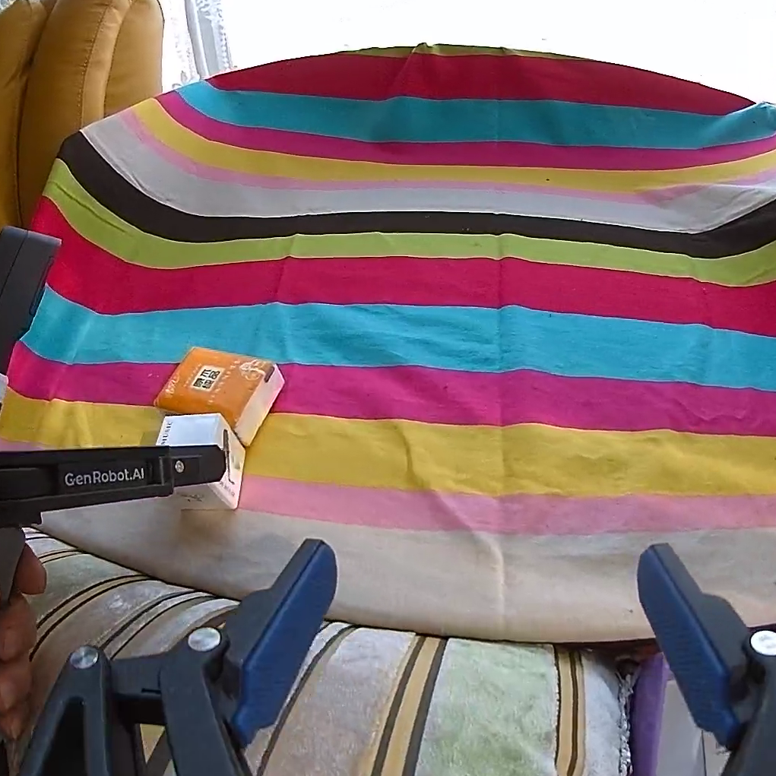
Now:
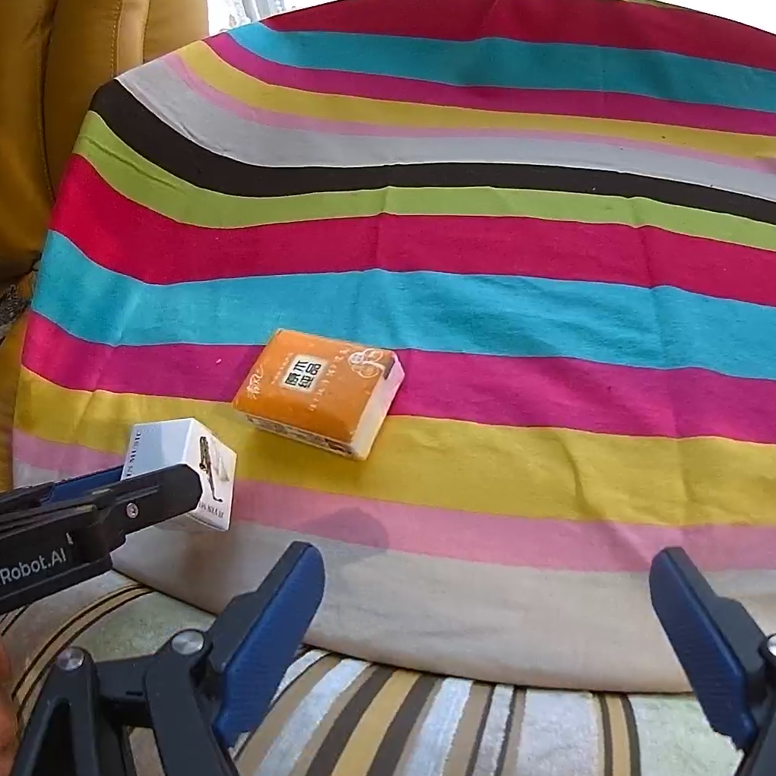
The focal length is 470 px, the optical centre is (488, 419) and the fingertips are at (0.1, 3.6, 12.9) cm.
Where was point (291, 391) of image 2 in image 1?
[196, 391]
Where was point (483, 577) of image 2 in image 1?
[327, 532]
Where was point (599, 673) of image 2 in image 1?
[418, 615]
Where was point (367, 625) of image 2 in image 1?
[240, 570]
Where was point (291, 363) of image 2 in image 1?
[199, 371]
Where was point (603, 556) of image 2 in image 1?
[425, 518]
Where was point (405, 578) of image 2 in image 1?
[270, 534]
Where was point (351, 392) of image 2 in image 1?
[238, 390]
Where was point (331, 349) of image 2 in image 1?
[229, 361]
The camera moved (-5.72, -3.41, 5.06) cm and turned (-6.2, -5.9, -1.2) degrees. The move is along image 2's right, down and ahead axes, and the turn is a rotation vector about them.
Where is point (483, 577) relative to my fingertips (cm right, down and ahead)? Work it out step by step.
In image 1: (327, 532)
Lens distortion: too large to triangulate
Depth ≈ 18.9 cm
Right of the camera ≈ -0.2 cm
Down from the camera ≈ 6.6 cm
From the fingertips = (right, down, depth) - fingertips = (-0.2, 6.6, 18.9) - (0.1, 3.6, 12.9) = (-0.3, 3.0, 6.0) cm
Would the fingertips close on that exact spot? no
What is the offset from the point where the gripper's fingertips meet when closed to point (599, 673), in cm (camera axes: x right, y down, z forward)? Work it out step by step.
In image 1: (418, 615)
Lens distortion: too large to triangulate
Depth ≈ 16.6 cm
Right of the camera ≈ 4.5 cm
Down from the camera ≈ 10.3 cm
From the fingertips = (right, down, depth) - fingertips = (4.5, 10.3, 16.6) - (0.1, 3.6, 12.9) = (4.4, 6.7, 3.7) cm
Would the fingertips close on that exact spot? no
